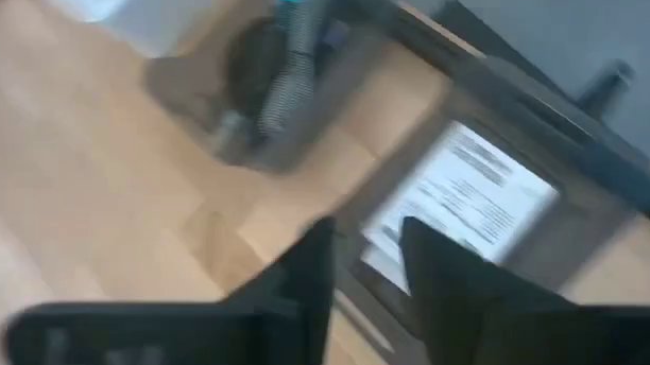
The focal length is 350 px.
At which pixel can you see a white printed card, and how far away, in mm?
(469, 194), 228 mm

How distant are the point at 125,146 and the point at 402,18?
0.995 ft

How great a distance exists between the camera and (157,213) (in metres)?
0.339

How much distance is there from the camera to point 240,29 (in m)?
0.333

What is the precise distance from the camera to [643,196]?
23.5cm

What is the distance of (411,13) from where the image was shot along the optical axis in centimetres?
30.2

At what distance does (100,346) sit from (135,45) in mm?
410

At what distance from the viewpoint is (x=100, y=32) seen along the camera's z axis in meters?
0.396

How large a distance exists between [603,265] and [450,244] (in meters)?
0.248

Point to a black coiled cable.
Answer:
(257, 70)

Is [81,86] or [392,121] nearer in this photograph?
[392,121]

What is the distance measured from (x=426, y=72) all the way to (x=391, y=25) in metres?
0.058

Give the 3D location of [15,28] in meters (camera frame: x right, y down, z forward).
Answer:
(-0.377, -0.188, 0.423)

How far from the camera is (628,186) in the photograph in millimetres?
239

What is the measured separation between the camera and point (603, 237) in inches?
9.51

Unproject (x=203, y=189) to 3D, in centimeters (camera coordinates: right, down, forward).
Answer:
(-11.7, 0.7, 33.3)

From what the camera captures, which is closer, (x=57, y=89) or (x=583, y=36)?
(x=583, y=36)

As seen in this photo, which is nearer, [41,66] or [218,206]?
[218,206]

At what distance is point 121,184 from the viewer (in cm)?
35.4
